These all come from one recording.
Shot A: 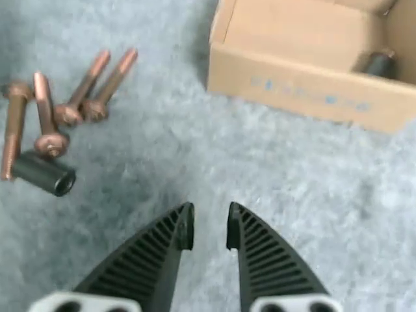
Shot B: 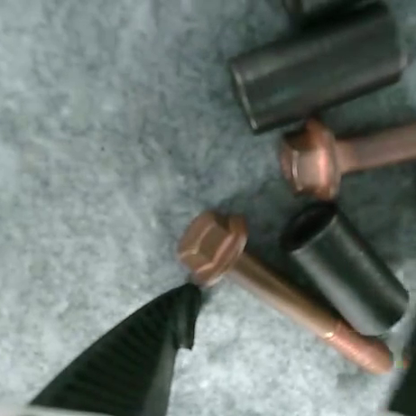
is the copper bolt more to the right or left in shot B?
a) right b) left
a)
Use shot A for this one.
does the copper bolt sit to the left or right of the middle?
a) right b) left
b)
